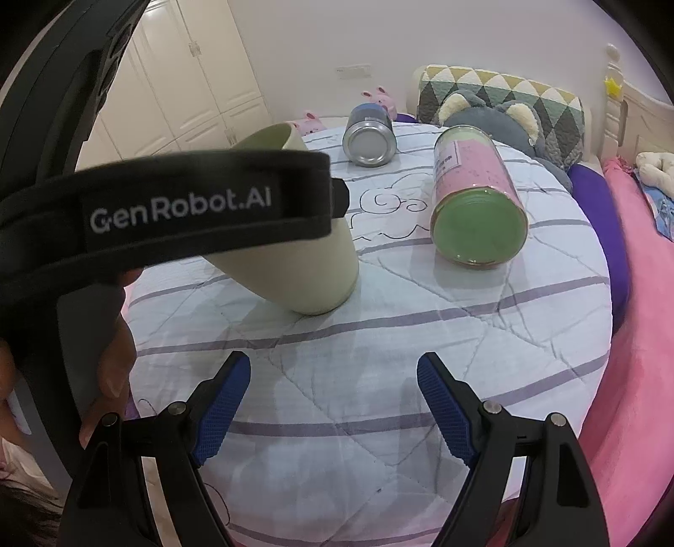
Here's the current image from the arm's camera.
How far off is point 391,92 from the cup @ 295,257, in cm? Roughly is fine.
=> 139
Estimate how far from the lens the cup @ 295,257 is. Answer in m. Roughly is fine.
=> 0.11
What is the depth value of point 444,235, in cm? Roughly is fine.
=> 15
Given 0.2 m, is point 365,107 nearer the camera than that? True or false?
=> false
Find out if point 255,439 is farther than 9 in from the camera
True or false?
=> false
